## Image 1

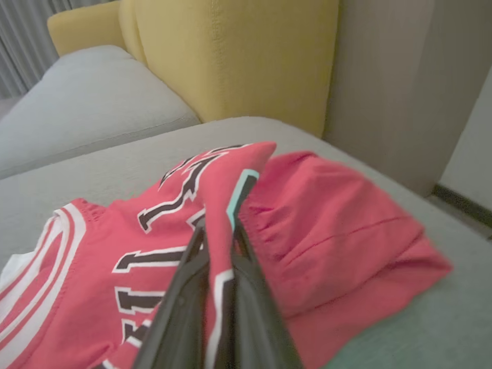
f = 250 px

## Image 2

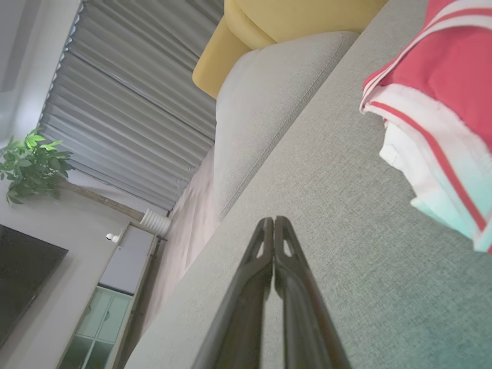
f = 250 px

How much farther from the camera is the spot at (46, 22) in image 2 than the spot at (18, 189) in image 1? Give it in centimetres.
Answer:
271.4 centimeters
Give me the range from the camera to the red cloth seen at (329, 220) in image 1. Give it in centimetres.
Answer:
16.6 centimeters
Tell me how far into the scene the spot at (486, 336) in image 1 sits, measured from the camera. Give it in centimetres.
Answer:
14.2 centimeters
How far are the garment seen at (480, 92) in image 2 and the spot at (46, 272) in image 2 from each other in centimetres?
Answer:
299.8 centimeters
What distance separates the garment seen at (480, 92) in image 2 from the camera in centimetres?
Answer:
9.5 centimeters
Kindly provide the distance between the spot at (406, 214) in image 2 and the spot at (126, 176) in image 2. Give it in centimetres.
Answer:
418.5 centimeters
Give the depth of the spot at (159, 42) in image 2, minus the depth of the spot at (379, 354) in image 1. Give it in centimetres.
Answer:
313.4 centimeters
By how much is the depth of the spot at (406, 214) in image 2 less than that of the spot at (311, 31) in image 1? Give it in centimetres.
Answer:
42.0 centimeters
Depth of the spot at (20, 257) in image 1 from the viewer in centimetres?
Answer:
18.5 centimeters
